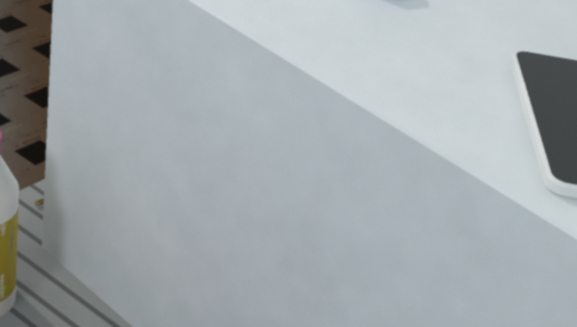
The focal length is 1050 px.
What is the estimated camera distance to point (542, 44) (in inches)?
26.94

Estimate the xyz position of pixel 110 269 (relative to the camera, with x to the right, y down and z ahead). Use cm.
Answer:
(-13.8, 8.2, 81.4)

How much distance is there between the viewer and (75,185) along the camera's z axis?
810mm

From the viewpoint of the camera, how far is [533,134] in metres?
0.57

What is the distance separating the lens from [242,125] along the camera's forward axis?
0.65 m

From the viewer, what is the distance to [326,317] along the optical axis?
0.66 metres

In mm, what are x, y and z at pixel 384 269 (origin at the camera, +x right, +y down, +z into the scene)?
(56, 61, 606)

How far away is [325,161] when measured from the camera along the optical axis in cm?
61.2

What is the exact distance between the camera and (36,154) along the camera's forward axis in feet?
7.32

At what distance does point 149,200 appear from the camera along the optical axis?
748 millimetres

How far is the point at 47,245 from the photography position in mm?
871

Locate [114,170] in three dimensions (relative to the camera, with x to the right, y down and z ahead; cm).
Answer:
(-12.6, 0.5, 76.6)
